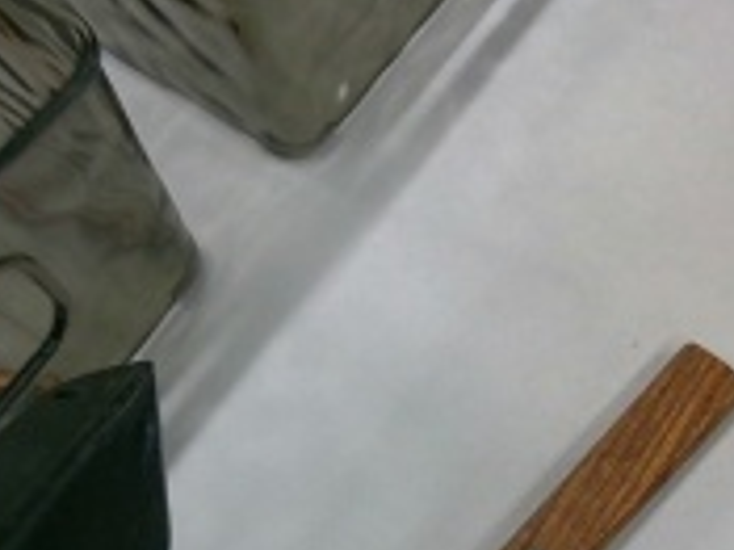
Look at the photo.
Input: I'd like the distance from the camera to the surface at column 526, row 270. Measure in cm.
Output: 21.3
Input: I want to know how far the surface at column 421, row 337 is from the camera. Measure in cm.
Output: 20.8
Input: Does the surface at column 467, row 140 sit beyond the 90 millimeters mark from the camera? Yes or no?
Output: yes
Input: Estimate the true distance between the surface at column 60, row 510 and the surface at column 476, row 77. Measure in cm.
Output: 18.7
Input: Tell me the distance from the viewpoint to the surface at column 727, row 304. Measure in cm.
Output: 20.4
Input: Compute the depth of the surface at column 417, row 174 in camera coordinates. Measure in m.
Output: 0.228
